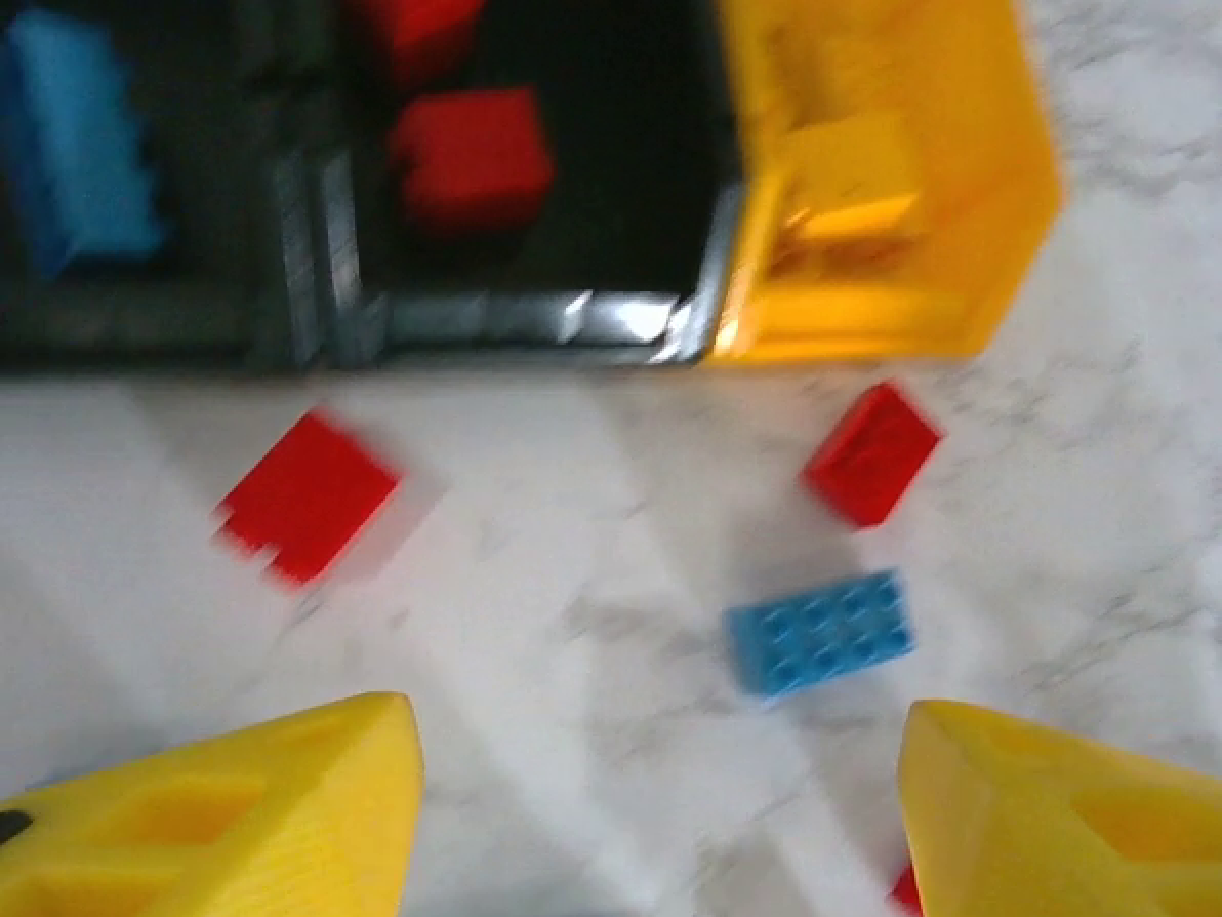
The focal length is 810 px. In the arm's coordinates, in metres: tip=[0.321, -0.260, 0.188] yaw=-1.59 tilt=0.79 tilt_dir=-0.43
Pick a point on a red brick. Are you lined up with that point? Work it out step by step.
Red brick: at (468, 154)
Spot straight below the gripper: (456, 679)
Gap right in the image: about -0.012 m
Gap up in the image: about 0.160 m
Image right, in the arm's axes = (cos(yaw), sin(yaw)) = (cos(-1.59), sin(-1.59)) = (-0.019, -1.000)
Image up, in the arm's axes = (-sin(yaw), cos(yaw)) = (1.000, -0.019)
Move = gap right * image right + gap up * image up = -0.012 * (-0.019, -1.000) + 0.160 * (1.000, -0.019) = (0.160, 0.009) m
Target = tip + move = (0.321, -0.260) + (0.160, 0.009) = (0.481, -0.251) m
Distance to move = sqrt(0.160^2 + 0.009^2) = 0.160 m
Lined up (within 0.02 m)? 0.160 >= 0.02, so no
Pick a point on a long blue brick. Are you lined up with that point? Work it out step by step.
Long blue brick: at (821, 630)
Spot straight below the gripper: (456, 679)
Gap right in the image: about 0.119 m
Gap up in the image: about 0.017 m
Image right, in the arm's axes = (cos(yaw), sin(yaw)) = (cos(-1.59), sin(-1.59)) = (-0.019, -1.000)
Image up, in the arm's axes = (-sin(yaw), cos(yaw)) = (1.000, -0.019)
Move = gap right * image right + gap up * image up = 0.119 * (-0.019, -1.000) + 0.017 * (1.000, -0.019) = (0.015, -0.119) m
Target = tip + move = (0.321, -0.260) + (0.015, -0.119) = (0.336, -0.379) m
Distance to move = sqrt(0.015^2 + (-0.119)^2) = 0.120 m
Lined up (within 0.02 m)? 0.120 >= 0.02, so no
